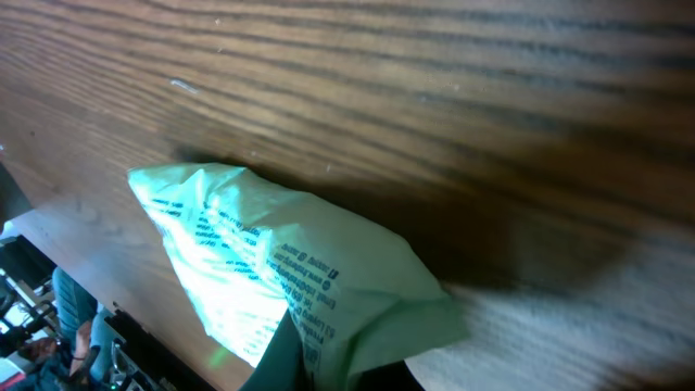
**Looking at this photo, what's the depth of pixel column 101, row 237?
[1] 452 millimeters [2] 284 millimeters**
2

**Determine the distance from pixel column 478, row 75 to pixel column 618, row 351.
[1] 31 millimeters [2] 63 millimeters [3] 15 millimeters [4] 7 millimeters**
2

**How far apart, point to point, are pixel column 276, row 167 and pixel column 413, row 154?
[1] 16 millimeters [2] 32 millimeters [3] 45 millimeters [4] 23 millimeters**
3

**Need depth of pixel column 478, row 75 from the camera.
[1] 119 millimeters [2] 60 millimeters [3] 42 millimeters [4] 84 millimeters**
2

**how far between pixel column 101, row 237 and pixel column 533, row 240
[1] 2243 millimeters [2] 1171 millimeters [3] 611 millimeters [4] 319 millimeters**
4

